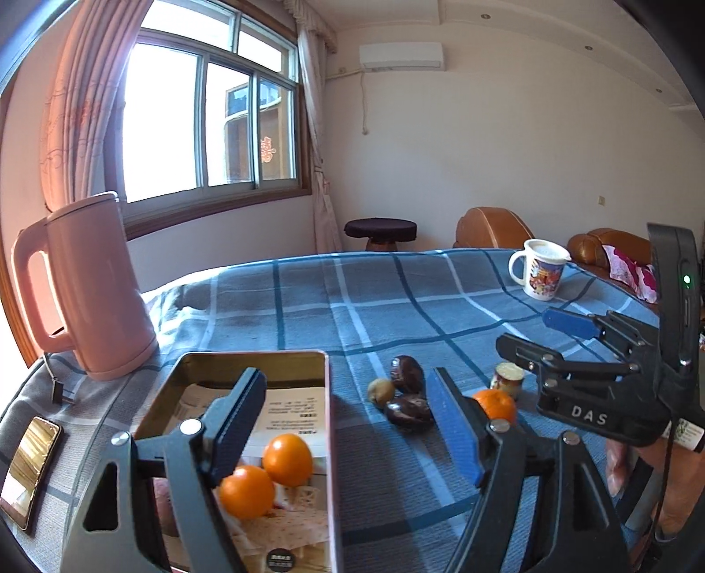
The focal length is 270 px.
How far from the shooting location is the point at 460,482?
0.153 meters

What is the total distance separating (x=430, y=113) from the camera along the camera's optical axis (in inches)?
77.25

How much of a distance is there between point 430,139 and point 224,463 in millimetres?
2677

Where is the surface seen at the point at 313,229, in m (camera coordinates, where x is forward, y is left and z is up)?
(2.490, 0.292, 0.685)

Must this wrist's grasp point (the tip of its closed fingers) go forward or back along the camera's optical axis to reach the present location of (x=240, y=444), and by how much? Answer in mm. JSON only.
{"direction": "back", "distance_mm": 50}

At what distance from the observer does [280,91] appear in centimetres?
176.4

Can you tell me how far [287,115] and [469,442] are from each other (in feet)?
8.360

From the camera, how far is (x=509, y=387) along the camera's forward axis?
214 mm

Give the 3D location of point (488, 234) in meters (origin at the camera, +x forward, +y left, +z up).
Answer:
(1.277, -0.779, 0.361)

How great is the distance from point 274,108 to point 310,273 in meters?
2.131

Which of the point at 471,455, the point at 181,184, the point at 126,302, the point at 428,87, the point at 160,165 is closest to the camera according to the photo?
the point at 471,455

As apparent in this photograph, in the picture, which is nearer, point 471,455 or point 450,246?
point 471,455

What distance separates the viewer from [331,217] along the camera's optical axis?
2438 mm

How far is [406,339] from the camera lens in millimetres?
332

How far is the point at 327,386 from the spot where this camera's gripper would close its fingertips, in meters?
0.073

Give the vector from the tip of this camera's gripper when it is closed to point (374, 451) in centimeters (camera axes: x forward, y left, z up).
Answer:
(6.1, -2.4, -8.5)

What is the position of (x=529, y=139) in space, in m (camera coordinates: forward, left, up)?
(1.741, -1.743, 1.526)

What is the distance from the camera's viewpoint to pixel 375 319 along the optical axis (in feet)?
1.226

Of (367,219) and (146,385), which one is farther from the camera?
(367,219)

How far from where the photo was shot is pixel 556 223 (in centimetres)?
197.5

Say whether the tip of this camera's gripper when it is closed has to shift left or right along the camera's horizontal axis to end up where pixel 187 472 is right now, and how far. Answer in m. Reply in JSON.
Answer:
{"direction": "left", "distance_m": 0.041}

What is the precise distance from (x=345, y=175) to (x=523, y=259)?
91.59 inches

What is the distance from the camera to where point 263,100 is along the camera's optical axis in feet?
5.265

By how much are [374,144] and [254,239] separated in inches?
59.62

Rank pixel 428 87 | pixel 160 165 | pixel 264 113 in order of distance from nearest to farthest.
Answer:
1. pixel 160 165
2. pixel 264 113
3. pixel 428 87

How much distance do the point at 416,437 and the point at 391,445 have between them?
0.023 meters

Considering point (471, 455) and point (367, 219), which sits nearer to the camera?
point (471, 455)
